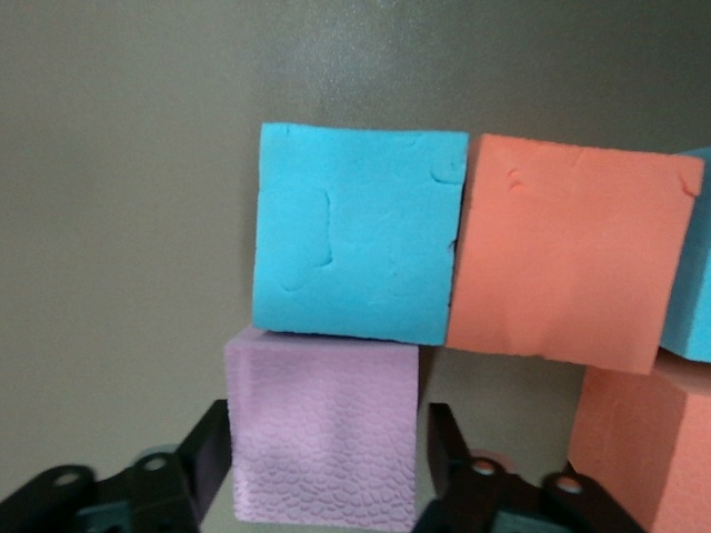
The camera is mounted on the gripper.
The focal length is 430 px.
(1) Suppose a robot drags the orange block at pixel (571,230) a little to the left. Relative to the image, is that away from the centre or toward the centre?
A) away from the centre
B) toward the centre
Solution: B
(2) To reach the orange block at pixel (571,230) from the image centre, should the gripper move away from or towards the image's right edge?
A) towards
B) away from
Solution: A
